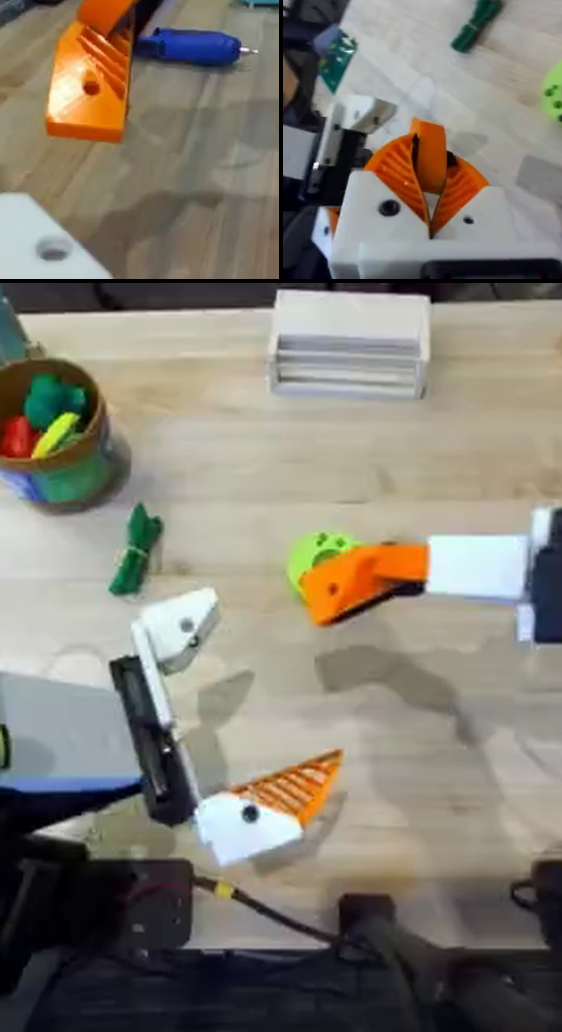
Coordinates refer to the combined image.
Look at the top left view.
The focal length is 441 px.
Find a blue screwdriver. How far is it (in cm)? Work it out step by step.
Pixel: (194, 46)
Edges: (194, 64), (196, 30)
Size in the image = √((196 − 194)² + (64 − 30)²) = 34 px
Real size ≈ 4.6 cm
Depth = focal length × real size / size in the image = 441 × 4.6 / 34 = 59.7 cm
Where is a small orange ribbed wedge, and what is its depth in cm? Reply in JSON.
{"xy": [89, 89], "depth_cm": 21.2}
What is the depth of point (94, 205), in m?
0.403
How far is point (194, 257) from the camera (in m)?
0.356
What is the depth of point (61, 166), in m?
0.445
